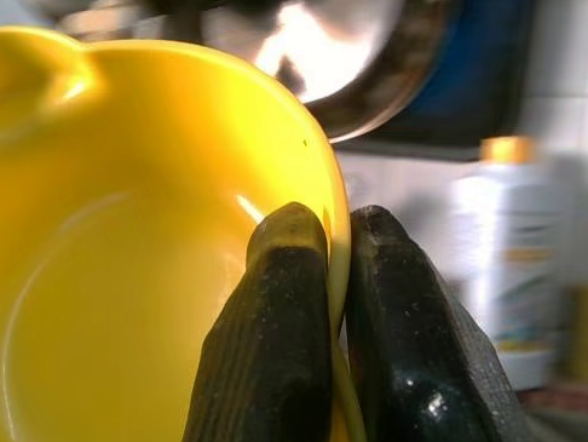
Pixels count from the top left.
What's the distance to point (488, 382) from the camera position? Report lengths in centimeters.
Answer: 6.0 centimeters
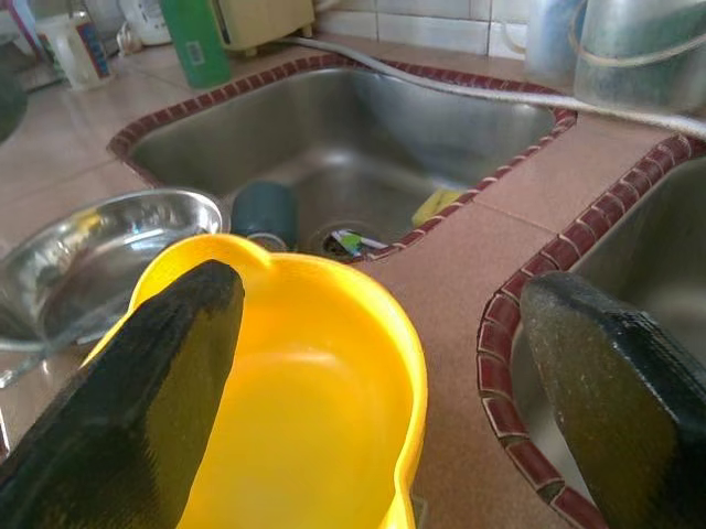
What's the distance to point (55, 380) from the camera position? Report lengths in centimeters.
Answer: 22.3 centimeters
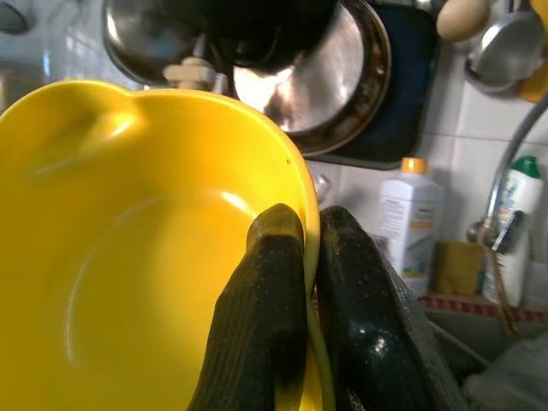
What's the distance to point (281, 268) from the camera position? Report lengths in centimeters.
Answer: 6.6 centimeters
